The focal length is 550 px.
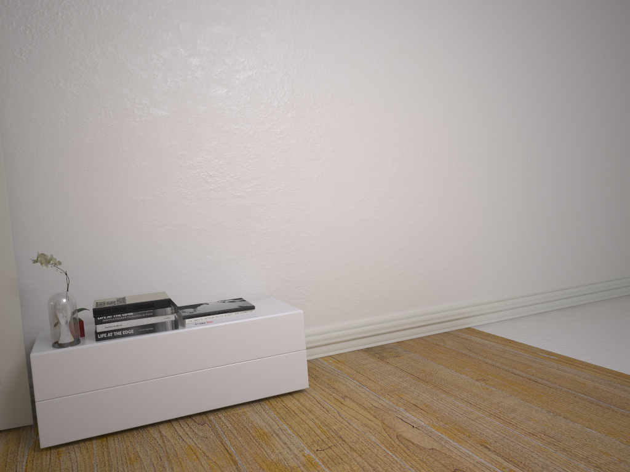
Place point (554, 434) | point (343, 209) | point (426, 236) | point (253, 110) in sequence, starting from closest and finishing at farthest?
point (554, 434), point (253, 110), point (343, 209), point (426, 236)

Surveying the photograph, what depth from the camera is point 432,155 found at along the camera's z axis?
363cm

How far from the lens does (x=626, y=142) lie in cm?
442

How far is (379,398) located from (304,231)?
112cm

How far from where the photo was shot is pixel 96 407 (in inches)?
92.0

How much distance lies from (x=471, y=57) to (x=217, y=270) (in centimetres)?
224

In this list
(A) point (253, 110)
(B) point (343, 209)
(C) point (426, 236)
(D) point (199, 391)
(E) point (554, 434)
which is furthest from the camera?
(C) point (426, 236)

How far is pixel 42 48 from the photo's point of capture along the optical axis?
8.70 feet

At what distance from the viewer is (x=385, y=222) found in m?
3.50

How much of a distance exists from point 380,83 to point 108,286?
2006mm

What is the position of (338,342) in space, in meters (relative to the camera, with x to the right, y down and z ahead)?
(0.01, 0.66, 3.37)

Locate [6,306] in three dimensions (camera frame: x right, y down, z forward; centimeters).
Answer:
(-151, 32, 249)

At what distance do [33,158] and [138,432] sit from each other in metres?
1.41

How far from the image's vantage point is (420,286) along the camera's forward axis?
3.64 metres

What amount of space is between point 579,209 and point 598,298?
2.43 feet

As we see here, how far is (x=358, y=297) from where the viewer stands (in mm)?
3447

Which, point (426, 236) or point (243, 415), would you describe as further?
point (426, 236)

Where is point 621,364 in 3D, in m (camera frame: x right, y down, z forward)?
(1.51, 0.68, 2.89)

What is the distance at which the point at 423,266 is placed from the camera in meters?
3.64

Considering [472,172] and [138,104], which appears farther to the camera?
[472,172]

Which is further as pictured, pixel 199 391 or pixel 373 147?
pixel 373 147

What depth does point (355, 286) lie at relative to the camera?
3434 mm

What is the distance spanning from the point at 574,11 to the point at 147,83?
3191 mm
